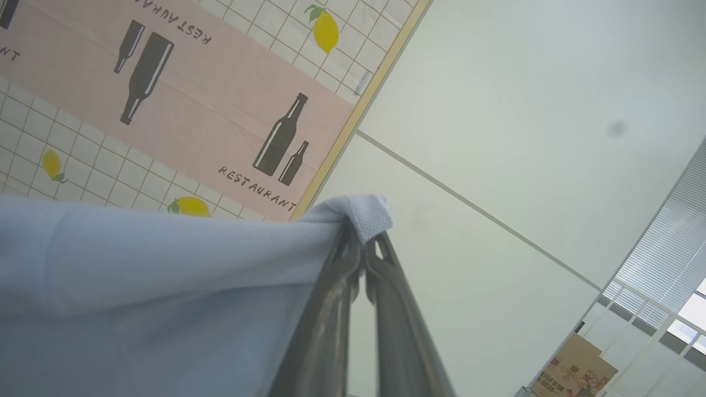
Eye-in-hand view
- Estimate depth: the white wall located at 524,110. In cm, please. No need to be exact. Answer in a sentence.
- From the look of it, the white wall located at 524,110 is 71 cm from the camera.
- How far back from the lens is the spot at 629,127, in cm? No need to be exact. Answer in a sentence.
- The spot at 629,127 has a depth from the camera of 77 cm.
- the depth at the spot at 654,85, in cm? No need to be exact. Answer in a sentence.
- The z-distance from the camera to the spot at 654,85 is 75 cm.
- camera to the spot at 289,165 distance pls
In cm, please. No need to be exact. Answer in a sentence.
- From the lens, the spot at 289,165 is about 58 cm away.
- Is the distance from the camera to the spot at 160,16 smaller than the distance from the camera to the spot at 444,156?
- yes
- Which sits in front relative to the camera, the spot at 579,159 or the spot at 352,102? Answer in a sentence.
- For the spot at 579,159 versus the spot at 352,102, closer to the camera is the spot at 352,102.
